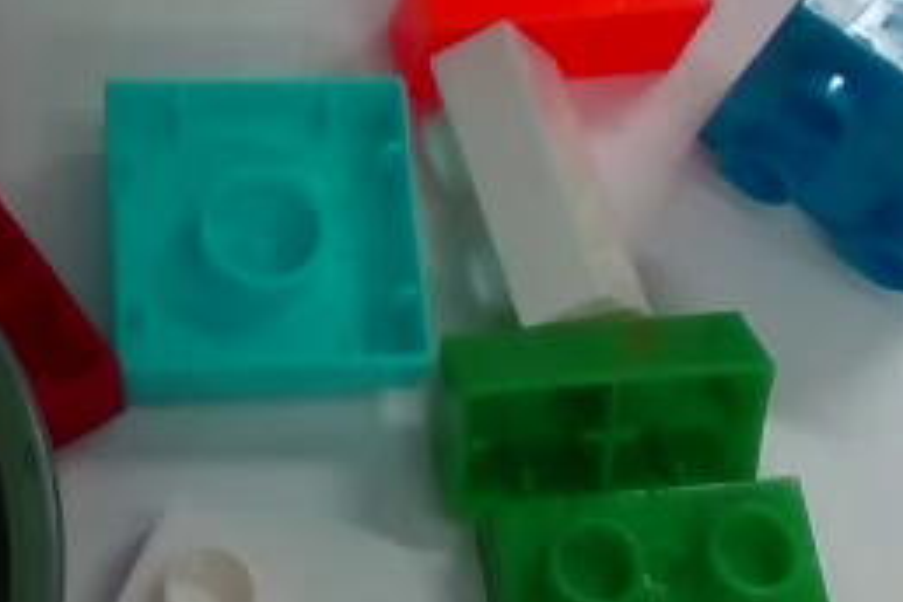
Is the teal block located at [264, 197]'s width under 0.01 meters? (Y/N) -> N.
